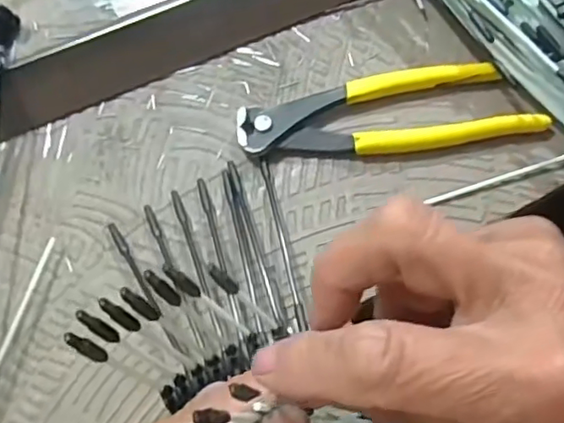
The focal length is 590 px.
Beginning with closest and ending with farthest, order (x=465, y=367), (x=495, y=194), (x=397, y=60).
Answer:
(x=465, y=367) < (x=495, y=194) < (x=397, y=60)

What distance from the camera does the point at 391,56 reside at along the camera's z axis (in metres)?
0.338

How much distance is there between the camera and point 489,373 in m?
0.133

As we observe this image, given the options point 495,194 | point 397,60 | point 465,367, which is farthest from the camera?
point 397,60

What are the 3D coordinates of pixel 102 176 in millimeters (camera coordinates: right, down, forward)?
(-99, -21, 350)

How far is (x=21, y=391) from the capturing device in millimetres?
328

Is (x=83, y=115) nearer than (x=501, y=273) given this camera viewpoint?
No

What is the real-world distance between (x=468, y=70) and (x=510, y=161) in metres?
0.056

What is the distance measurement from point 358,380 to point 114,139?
0.844 feet

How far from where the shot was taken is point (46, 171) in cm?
35.9

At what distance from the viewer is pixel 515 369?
132 millimetres

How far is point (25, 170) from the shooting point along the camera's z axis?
362 millimetres

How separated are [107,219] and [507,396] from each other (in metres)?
0.258

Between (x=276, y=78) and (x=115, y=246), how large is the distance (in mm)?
130

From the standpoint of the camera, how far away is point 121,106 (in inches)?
14.21

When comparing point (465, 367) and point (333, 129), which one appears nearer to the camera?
point (465, 367)

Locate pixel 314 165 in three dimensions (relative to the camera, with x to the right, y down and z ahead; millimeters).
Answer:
(19, -26, 330)

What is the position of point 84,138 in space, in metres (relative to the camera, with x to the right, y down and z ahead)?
(-0.112, -0.044, 0.359)

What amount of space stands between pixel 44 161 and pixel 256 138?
12.7 cm

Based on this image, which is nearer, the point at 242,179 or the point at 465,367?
the point at 465,367

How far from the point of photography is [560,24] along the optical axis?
288 millimetres

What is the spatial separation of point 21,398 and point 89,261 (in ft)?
0.237

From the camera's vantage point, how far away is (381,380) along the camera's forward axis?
0.137m
